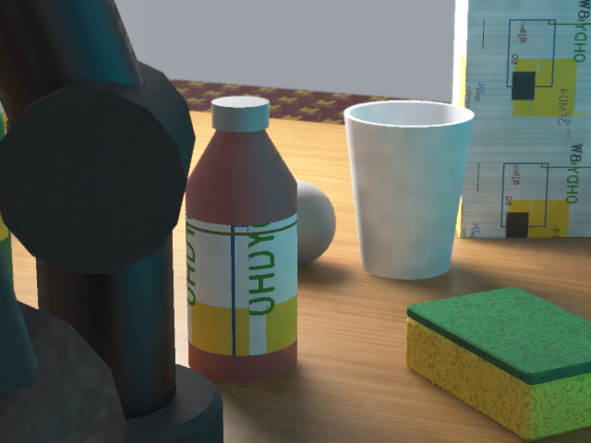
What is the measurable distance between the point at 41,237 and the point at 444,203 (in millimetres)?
383

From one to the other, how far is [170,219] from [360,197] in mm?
351

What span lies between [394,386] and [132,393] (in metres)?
0.179

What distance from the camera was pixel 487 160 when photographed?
100.1 cm

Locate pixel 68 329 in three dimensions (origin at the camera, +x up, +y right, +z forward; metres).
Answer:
(-0.035, -0.074, 0.472)

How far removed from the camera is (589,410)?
27.56 inches

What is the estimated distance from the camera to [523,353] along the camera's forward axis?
0.703 meters

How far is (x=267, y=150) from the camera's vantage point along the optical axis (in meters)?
0.746

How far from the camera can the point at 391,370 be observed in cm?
77.7

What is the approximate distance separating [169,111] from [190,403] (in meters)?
0.133

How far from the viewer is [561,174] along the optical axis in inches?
39.57

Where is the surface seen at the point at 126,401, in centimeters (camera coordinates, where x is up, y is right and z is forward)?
(-7.8, -7.3, 62.6)

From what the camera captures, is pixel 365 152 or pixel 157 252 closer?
pixel 157 252

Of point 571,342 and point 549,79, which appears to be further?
point 549,79

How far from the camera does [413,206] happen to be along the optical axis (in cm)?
90.8

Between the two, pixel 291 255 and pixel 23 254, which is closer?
pixel 291 255

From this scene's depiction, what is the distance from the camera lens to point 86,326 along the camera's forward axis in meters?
0.614

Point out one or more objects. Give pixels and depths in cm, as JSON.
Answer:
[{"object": "sponge", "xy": [506, 358], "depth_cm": 69.7}]
